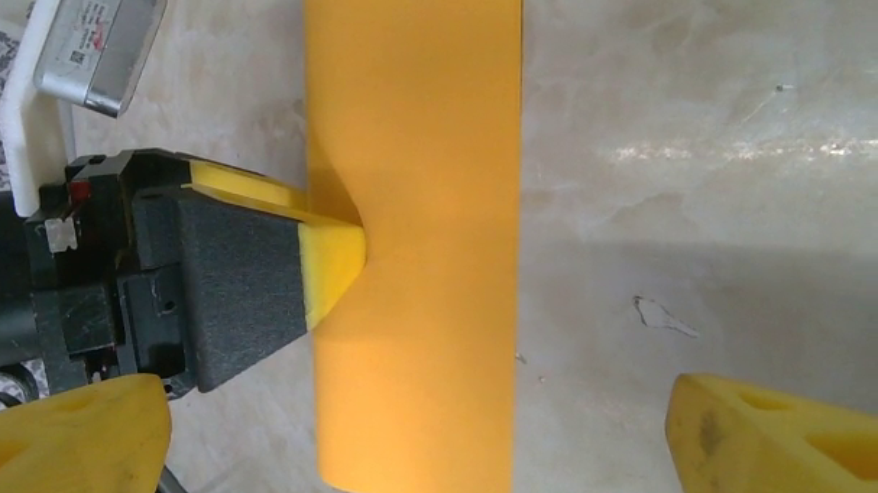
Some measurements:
Based on the hand-eye camera, up or down to aim at the orange sheet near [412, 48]?
Answer: up
How far ahead of the fingertips is the orange sheet, measured along the gripper's pointing direction?
Answer: 12.9 centimetres
